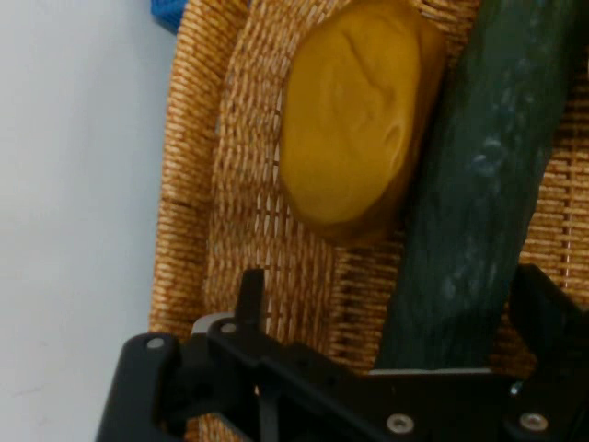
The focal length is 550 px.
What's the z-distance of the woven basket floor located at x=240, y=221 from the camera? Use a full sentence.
The woven basket floor located at x=240, y=221 appears at a camera distance of 22.3 cm.
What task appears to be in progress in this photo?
The gripper appears to be picking up or placing produce in a woven basket.
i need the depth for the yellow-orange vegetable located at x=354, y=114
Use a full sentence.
Measured from the camera, the yellow-orange vegetable located at x=354, y=114 is 18.6 cm away.
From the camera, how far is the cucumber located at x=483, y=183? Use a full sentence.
The cucumber located at x=483, y=183 appears at a camera distance of 17.5 cm.
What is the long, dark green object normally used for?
Eating as food
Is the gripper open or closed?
The gripper is open
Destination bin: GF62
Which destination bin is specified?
The specified destination bin is GF62.
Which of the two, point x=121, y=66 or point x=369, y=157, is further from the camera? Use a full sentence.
Between point x=121, y=66 and point x=369, y=157, the one lying at greater depth is point x=121, y=66.
